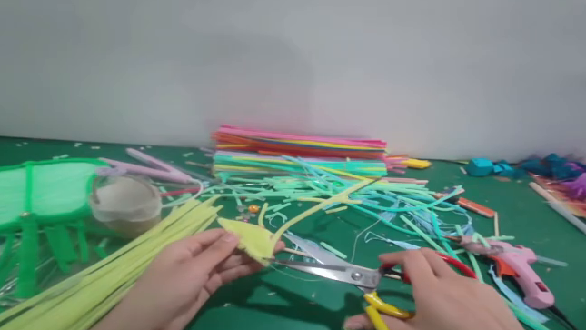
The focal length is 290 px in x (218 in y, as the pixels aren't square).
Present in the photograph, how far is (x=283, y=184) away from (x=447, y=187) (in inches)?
12.70

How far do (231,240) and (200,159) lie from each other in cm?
34.1

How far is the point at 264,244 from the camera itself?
273mm

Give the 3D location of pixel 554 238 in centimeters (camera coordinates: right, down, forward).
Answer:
(42.4, 15.8, 42.3)

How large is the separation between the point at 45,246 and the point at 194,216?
16.1cm

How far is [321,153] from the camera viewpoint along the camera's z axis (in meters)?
0.521

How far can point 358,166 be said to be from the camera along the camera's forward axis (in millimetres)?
523

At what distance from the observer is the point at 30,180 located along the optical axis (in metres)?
0.440

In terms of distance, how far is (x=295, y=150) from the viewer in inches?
20.30

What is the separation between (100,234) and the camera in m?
0.376

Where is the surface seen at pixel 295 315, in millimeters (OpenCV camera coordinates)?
(3, 205, 282)

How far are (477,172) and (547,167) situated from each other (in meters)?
0.172

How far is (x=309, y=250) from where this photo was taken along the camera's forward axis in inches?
14.46

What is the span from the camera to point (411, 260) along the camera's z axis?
229 mm

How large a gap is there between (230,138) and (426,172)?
411mm

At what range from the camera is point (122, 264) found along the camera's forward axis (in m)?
0.319

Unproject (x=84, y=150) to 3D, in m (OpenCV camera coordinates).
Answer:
(-0.377, -0.033, 0.570)
